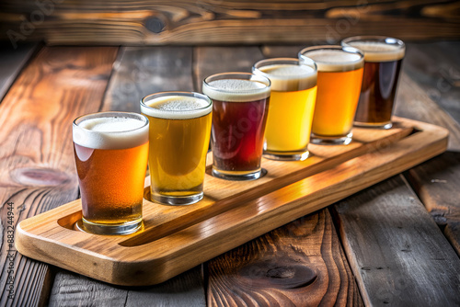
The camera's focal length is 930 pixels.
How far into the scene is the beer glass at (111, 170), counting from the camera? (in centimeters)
75.4 cm.
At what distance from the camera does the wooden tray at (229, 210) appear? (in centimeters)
83.9 cm.
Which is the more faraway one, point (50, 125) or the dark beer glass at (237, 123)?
Point (50, 125).
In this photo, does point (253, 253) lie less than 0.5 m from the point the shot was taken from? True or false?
False.
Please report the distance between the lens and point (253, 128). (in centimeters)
86.6 cm.
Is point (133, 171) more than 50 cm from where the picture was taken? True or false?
True.
